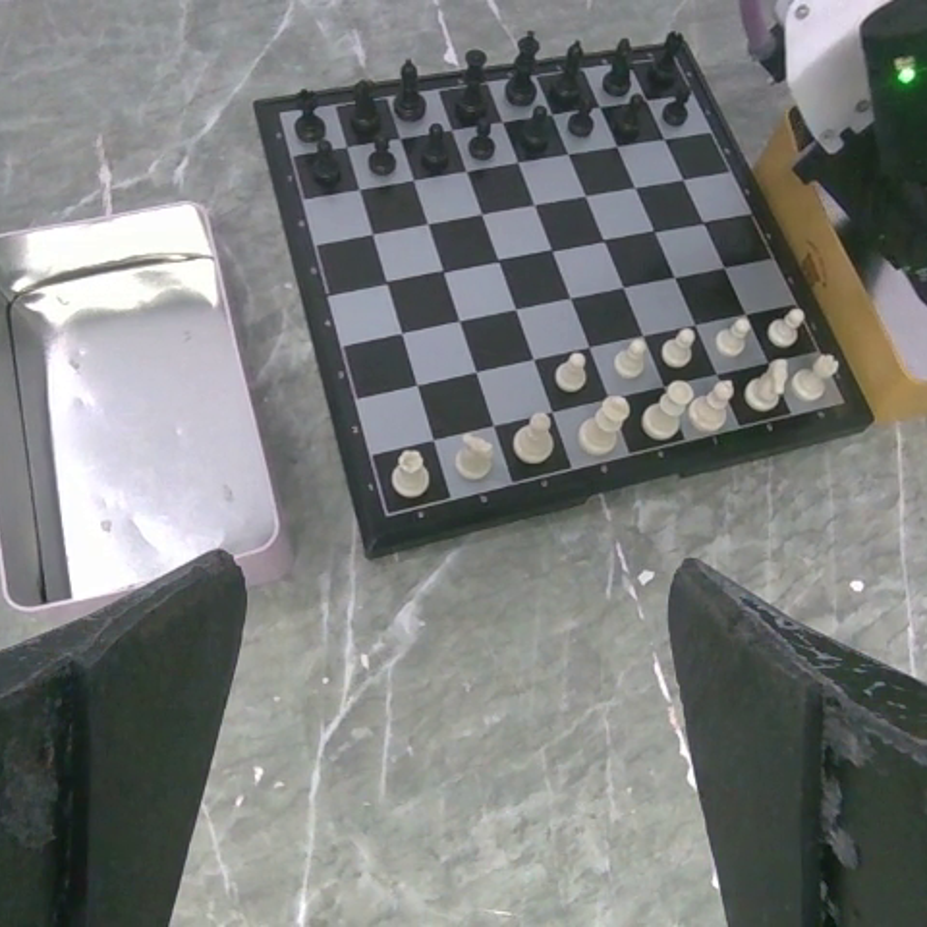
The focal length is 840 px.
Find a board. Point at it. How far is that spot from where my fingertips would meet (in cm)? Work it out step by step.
Where the fingertips would meet: pixel (453, 567), depth ≈ 14.9 cm
Board: pixel (533, 255), depth ≈ 46.7 cm
Ahead = object depth - fingertip depth = 46.7 - 14.9 = 31.8 cm
Right of the fingertips ≈ 3.2 cm
Down from the fingertips ≈ -13.7 cm
Distance = √(ahead² + right² + down²) = √(31.8² + 3.2² + (-13.7)²) = 34.8 cm
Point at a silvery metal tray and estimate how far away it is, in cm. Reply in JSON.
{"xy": [118, 420], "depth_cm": 42.4}
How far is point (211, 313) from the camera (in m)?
0.453
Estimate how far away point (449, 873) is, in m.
0.363
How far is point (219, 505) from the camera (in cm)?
41.2
